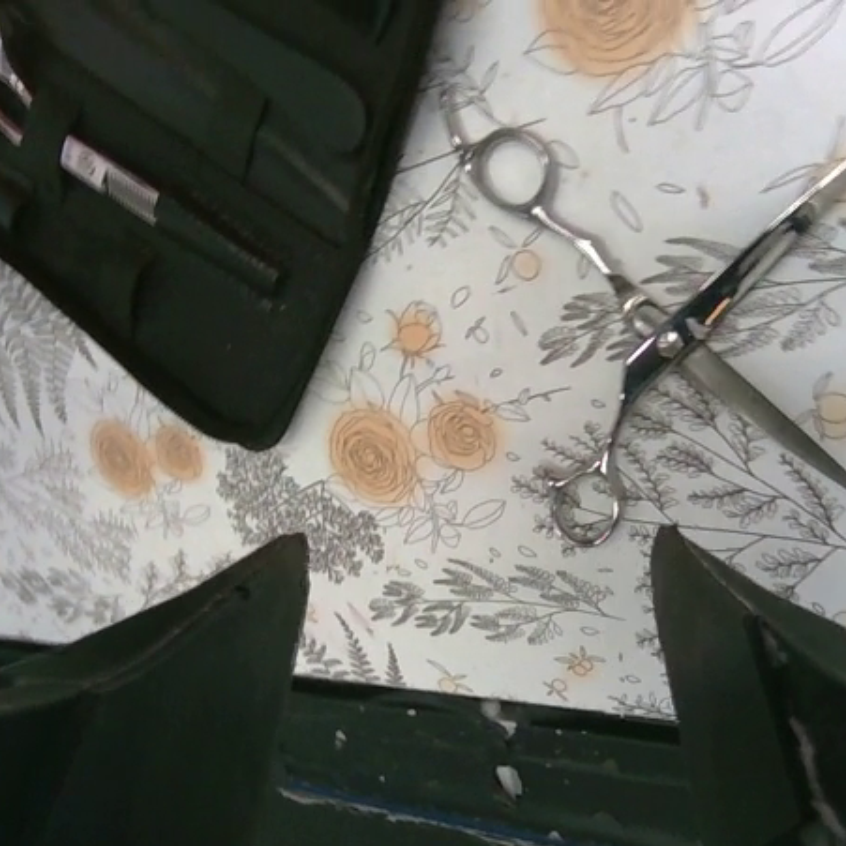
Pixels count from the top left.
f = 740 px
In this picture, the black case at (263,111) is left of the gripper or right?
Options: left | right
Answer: left
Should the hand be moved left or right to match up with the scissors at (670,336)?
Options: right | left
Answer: right
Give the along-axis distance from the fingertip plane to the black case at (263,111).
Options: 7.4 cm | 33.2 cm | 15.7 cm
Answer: 15.7 cm
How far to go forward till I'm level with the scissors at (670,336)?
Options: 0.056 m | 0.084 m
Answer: 0.084 m
